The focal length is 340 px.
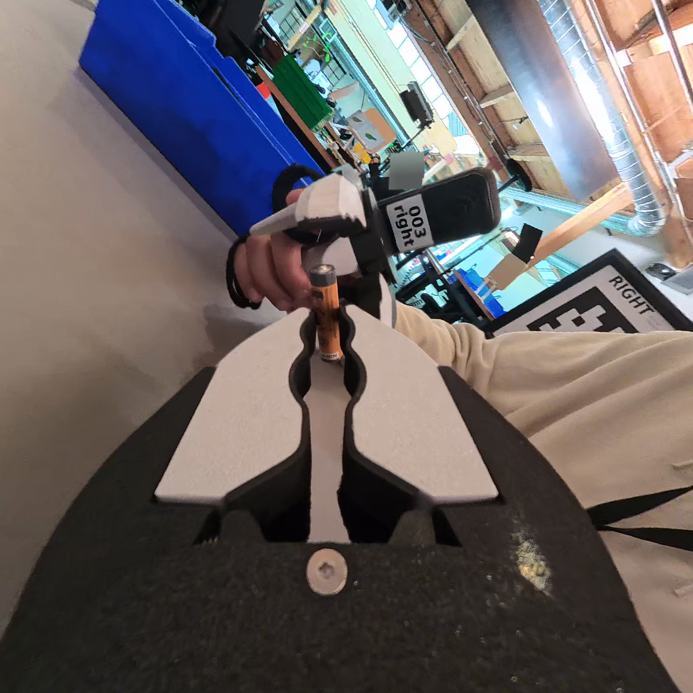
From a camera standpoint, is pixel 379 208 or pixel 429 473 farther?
pixel 379 208

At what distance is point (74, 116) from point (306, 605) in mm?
397

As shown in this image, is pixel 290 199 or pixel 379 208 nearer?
pixel 290 199

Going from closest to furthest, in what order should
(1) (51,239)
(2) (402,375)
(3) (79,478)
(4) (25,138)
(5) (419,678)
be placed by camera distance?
(5) (419,678)
(2) (402,375)
(3) (79,478)
(1) (51,239)
(4) (25,138)

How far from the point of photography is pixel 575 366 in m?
0.43

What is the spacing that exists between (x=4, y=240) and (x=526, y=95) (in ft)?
15.34

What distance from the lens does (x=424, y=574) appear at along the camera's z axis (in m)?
0.05

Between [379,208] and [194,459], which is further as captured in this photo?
[379,208]

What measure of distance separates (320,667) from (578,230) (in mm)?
4879

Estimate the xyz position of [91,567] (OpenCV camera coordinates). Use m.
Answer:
(-0.040, 0.034, 0.052)

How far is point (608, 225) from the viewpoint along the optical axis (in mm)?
4283

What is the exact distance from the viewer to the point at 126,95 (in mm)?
334

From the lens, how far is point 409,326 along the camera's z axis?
44.5 cm

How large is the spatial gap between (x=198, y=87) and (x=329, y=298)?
33.1 centimetres

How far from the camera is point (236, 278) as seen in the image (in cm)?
25.7

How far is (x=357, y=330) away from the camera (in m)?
0.11

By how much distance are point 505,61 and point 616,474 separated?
14.601 ft

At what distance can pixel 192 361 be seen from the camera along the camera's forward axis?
0.745ft

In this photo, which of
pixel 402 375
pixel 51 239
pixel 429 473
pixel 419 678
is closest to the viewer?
pixel 419 678

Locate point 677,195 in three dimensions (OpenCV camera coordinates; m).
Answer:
(3.290, -1.516, 3.482)

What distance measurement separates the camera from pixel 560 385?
43.2cm

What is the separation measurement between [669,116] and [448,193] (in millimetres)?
4866

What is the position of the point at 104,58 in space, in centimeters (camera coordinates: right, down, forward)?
(-24.2, -28.8, 31.9)
